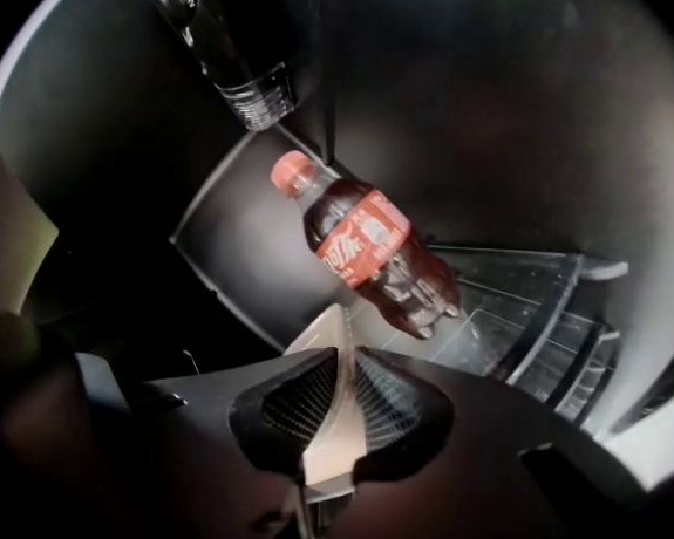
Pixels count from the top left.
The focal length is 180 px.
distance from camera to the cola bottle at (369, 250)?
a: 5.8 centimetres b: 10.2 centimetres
b
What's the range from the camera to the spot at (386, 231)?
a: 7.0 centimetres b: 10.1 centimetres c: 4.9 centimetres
b
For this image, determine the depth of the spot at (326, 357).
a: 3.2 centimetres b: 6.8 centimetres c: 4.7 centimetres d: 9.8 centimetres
d
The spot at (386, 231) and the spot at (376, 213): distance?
1.2 centimetres
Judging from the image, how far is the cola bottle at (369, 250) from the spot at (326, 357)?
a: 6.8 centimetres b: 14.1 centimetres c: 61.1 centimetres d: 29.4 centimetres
a
